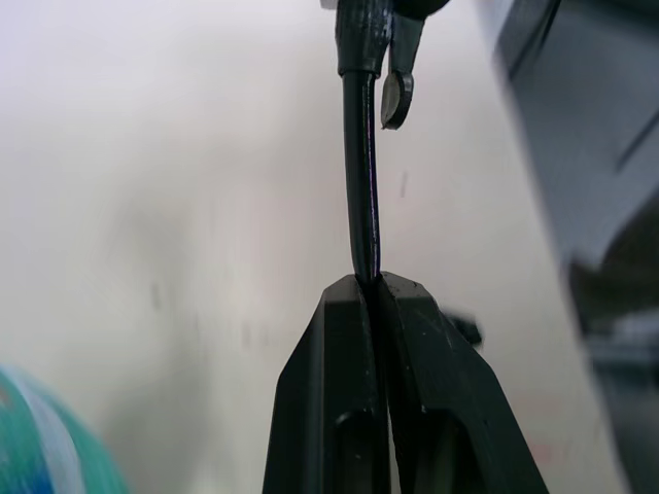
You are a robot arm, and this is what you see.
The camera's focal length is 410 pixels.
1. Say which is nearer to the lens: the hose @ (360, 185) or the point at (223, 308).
The hose @ (360, 185)
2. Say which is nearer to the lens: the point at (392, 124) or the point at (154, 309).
The point at (392, 124)
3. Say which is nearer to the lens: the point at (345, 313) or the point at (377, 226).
The point at (345, 313)
